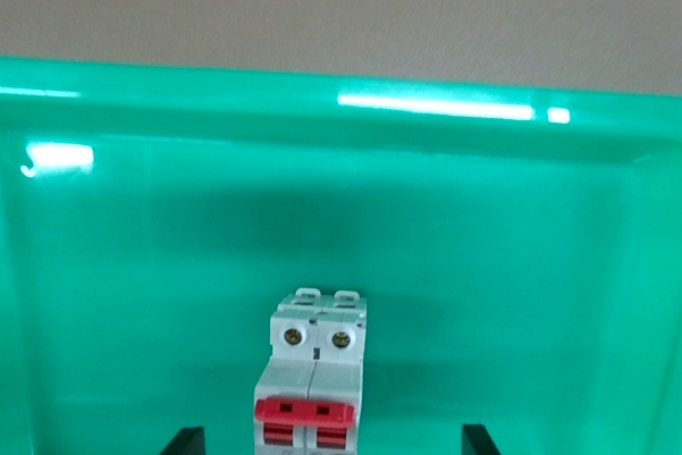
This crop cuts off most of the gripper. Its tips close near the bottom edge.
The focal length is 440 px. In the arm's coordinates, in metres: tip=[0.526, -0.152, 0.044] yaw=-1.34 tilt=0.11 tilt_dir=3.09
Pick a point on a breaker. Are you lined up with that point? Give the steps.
Breaker: at (311, 397)
Where the gripper would land: (333, 433)
Error right in the image: about -0.005 m
Error up in the image: about 0.022 m
Image right, in the arm's axes = (cos(yaw), sin(yaw)) = (cos(-1.34), sin(-1.34)) = (0.229, -0.973)
Image up, in the arm's axes = (-sin(yaw), cos(yaw)) = (0.973, 0.229)
Move = error right * image right + error up * image up = -0.005 * (0.229, -0.973) + 0.022 * (0.973, 0.229) = (0.020, 0.010) m
Target = tip + move = (0.526, -0.152) + (0.020, 0.010) = (0.546, -0.142) m
Distance to move = sqrt(0.020^2 + 0.010^2) = 0.022 m
Lined up (within 0.02 m)? 0.022 >= 0.02, so no
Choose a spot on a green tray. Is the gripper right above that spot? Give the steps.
Green tray: at (134, 227)
Where the gripper would land: (333, 433)
Error right in the image: about -0.093 m
Error up in the image: about 0.072 m
Image right, in the arm's axes = (cos(yaw), sin(yaw)) = (cos(-1.34), sin(-1.34)) = (0.229, -0.973)
Image up, in the arm's axes = (-sin(yaw), cos(yaw)) = (0.973, 0.229)
Move = error right * image right + error up * image up = -0.093 * (0.229, -0.973) + 0.072 * (0.973, 0.229) = (0.049, 0.107) m
Target = tip + move = (0.526, -0.152) + (0.049, 0.107) = (0.575, -0.045) m
Distance to move = sqrt(0.049^2 + 0.107^2) = 0.118 m
Lined up (within 0.02 m)? 0.118 >= 0.02, so no
